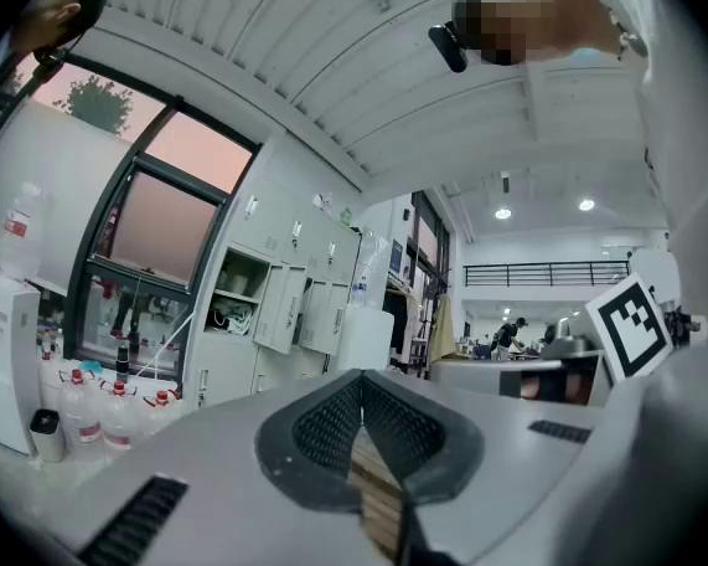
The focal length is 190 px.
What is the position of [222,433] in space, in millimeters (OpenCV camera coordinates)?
(-42, 49, 43)

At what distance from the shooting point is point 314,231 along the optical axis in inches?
45.83

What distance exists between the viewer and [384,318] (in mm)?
1522

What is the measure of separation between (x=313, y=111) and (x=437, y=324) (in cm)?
255.5

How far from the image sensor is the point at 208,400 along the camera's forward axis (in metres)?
0.68

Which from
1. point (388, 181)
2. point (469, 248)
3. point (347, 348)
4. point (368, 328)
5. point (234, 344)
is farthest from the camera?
point (469, 248)

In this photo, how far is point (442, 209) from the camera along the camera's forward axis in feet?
16.61

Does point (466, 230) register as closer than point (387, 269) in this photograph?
No

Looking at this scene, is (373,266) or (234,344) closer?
(234,344)

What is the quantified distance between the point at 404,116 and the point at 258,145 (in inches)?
55.01

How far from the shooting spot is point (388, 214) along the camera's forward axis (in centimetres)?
266.8

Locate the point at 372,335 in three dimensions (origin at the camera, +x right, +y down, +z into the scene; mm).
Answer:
(143, 406, 1406)

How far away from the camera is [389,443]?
0.07 metres

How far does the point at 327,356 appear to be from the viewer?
48.22 inches

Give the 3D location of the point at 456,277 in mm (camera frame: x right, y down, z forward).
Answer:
(3472, -179, 5852)

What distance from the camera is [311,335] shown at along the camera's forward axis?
1.08 metres

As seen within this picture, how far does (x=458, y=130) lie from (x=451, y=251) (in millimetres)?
5361

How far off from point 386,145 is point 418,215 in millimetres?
2797

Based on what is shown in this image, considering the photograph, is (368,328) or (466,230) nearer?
(368,328)

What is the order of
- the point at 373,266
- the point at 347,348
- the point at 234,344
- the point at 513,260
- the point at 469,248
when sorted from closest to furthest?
the point at 234,344, the point at 347,348, the point at 373,266, the point at 513,260, the point at 469,248

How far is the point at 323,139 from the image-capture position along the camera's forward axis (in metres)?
1.60

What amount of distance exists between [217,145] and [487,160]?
242.5 cm

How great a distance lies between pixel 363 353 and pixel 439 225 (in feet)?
18.18
